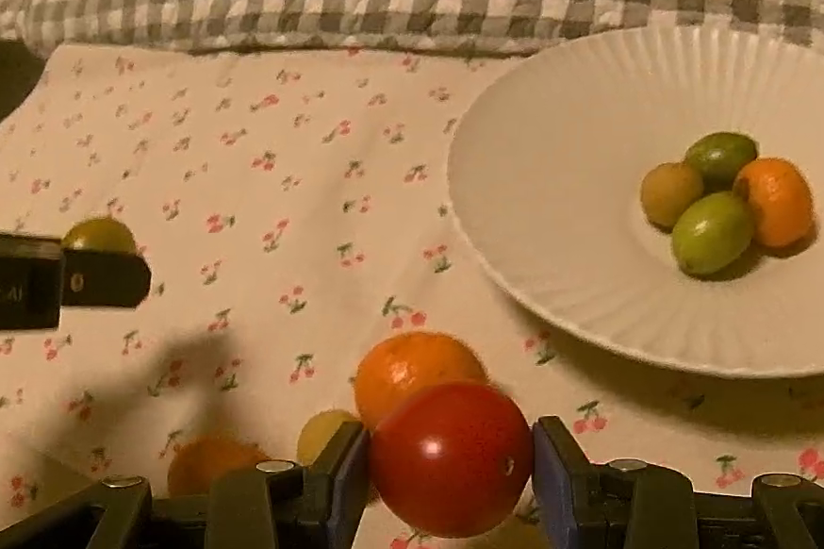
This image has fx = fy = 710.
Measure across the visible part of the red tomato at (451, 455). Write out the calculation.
True span ~ 3.0 cm
Opposite edges: (451, 382), (451, 538)
Span in pixels = 538 - 382 = 156 px
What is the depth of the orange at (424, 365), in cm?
21.8
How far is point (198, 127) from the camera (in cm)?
38.7
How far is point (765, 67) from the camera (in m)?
0.30
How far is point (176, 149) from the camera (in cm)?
37.6
